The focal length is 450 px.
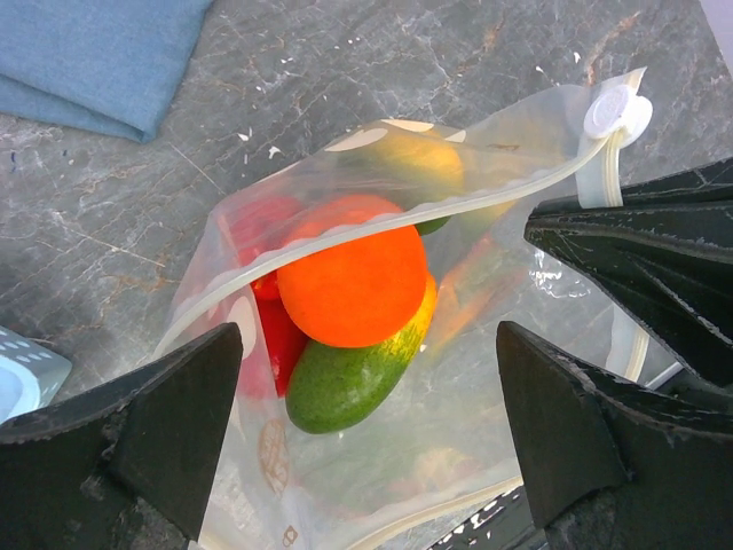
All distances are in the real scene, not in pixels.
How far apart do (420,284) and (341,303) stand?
0.04 metres

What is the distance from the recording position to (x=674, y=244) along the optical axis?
4.47 inches

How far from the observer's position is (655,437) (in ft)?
0.21

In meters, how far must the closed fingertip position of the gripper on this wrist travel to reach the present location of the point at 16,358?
0.23

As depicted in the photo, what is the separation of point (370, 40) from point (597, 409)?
0.38 meters

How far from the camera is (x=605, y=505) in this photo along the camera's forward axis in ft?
0.26

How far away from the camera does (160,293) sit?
0.33m

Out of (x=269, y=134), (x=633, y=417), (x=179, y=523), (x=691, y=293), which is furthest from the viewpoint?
(x=269, y=134)

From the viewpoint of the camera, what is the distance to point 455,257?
39.0 centimetres

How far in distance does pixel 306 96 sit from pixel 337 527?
13.66 inches

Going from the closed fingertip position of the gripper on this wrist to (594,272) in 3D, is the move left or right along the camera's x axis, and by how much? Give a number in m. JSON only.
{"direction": "right", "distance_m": 0.079}

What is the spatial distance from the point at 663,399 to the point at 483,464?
0.34 metres

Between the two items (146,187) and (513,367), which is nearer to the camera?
(513,367)

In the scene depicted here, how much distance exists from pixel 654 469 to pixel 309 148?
0.34m

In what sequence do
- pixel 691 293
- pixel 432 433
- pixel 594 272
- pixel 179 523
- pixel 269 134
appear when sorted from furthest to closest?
pixel 432 433
pixel 269 134
pixel 594 272
pixel 691 293
pixel 179 523

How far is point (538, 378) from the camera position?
11.0 cm

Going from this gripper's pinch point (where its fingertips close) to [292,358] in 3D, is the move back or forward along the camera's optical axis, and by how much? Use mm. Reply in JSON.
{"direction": "forward", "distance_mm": 115}

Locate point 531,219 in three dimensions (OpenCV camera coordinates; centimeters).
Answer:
(5.7, -2.0, 16.1)

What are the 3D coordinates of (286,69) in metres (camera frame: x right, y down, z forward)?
(-0.070, -0.166, 0.360)

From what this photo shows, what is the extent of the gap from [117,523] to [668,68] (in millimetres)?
590

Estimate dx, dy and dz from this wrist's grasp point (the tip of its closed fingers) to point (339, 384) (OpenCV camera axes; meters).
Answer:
(-0.016, 0.041, 0.094)

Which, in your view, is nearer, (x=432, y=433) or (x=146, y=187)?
(x=146, y=187)

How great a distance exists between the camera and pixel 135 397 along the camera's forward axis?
0.280ft

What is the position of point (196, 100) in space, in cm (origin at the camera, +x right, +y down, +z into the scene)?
(-13.6, -13.4, 34.1)

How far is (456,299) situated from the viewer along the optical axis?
387 mm

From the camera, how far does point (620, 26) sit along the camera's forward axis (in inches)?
17.84
